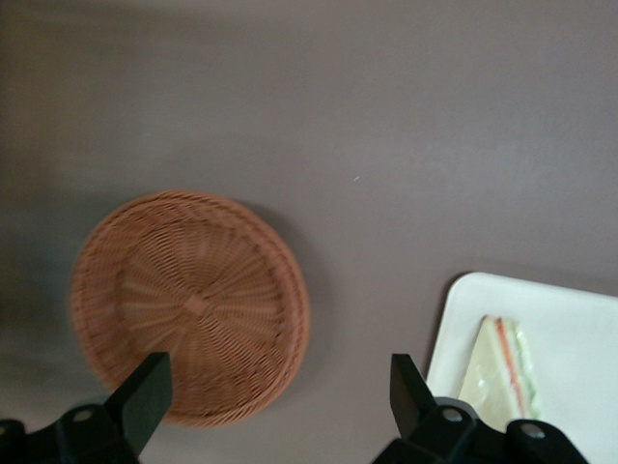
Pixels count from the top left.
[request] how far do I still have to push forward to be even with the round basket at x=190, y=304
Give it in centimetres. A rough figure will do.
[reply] around 31 centimetres
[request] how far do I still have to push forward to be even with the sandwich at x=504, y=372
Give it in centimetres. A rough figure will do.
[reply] around 29 centimetres
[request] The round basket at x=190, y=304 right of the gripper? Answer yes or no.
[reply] no
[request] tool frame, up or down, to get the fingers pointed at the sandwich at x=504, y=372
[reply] down
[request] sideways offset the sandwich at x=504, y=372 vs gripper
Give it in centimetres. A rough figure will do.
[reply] right by 26 centimetres
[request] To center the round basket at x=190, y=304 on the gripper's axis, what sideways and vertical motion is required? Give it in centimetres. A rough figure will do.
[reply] left by 14 centimetres / down by 9 centimetres
